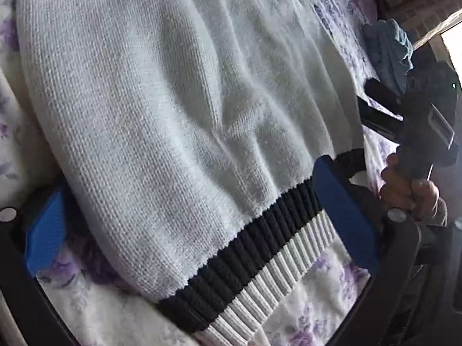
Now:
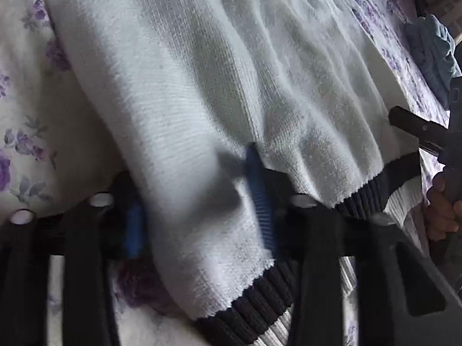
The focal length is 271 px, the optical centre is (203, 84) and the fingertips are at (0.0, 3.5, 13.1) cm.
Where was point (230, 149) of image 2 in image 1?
[189, 131]
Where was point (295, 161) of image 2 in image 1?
[252, 145]
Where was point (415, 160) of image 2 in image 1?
[361, 156]
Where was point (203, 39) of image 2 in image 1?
[170, 23]
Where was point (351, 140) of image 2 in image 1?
[305, 129]
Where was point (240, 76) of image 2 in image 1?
[203, 61]
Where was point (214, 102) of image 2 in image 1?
[176, 84]
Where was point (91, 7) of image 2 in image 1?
out of view
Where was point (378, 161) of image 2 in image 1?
[330, 151]
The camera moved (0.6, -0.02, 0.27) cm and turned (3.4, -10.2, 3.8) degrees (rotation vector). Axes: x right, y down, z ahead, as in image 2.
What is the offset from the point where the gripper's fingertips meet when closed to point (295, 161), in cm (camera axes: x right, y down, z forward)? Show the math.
Match in image 1: (252, 145)
Lens distortion: too large to triangulate
Depth by eye: about 13.1 cm
Right of the camera: about 4.8 cm
Down from the camera: about 4.0 cm
From the fingertips = (right, down, depth) - fingertips = (4.8, 4.0, 13.1) - (0.0, 3.5, 13.1) = (4.8, 0.5, 0.0) cm
Would the fingertips close on that exact spot? maybe
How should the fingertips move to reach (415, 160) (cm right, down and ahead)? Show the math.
Match in image 1: (361, 156)
Lens distortion: too large to triangulate
Depth by eye: about 19.8 cm
Right of the camera: about 20.9 cm
Down from the camera: about 7.5 cm
From the fingertips = (right, down, depth) - fingertips = (20.9, 7.5, 19.8) - (0.0, 3.5, 13.1) = (20.9, 4.0, 6.7) cm
Would the fingertips close on that exact spot? no
